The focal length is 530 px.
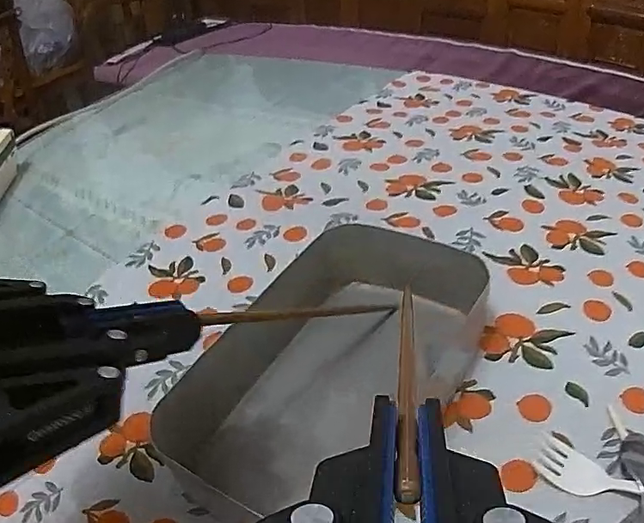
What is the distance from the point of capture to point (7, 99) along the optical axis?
4.379 feet

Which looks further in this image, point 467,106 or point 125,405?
point 467,106

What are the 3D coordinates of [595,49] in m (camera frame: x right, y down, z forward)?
(0.652, -0.538, 1.105)

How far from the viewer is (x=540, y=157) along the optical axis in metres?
0.530

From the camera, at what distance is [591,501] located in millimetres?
235

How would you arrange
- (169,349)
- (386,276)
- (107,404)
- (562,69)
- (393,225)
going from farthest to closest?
(562,69)
(393,225)
(386,276)
(169,349)
(107,404)

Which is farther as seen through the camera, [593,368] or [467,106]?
[467,106]

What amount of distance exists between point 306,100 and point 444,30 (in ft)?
2.695

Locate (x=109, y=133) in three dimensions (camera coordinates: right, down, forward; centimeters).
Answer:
(-33.7, -19.9, 76.9)

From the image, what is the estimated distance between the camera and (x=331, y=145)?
599mm

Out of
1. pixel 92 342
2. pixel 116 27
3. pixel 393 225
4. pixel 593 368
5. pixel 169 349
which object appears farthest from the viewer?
pixel 116 27

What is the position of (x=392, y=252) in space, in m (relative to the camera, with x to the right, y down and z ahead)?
(0.049, -0.006, 0.367)

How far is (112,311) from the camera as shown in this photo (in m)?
0.210

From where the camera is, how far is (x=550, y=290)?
36.6 cm

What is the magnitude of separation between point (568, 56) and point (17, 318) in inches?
52.51

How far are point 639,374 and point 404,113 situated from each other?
45.5cm

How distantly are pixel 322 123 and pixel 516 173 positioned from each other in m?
0.263

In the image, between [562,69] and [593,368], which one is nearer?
[593,368]

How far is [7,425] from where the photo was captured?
11.9cm

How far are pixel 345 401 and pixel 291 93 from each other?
22.40 inches

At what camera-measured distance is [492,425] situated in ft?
0.939

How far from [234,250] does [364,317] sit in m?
0.150

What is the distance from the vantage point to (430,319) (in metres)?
0.357
